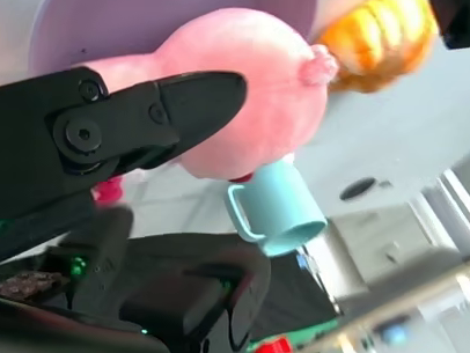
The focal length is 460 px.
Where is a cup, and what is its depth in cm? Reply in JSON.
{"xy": [280, 205], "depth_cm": 45.9}
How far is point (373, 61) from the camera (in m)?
0.331
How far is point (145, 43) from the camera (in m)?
0.315
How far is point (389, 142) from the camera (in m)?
0.613
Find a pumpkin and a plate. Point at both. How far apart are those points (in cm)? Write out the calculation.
Pumpkin: at (379, 31), depth ≈ 32.1 cm
Plate: at (160, 7), depth ≈ 29.4 cm
Gap across the image ≈ 15.4 cm
Depth gap = 32.1 − 29.4 = 2.7 cm
Distance = √(gap across the image² + depth gap²) = √(15.4² + 2.7²) = 15.6 cm
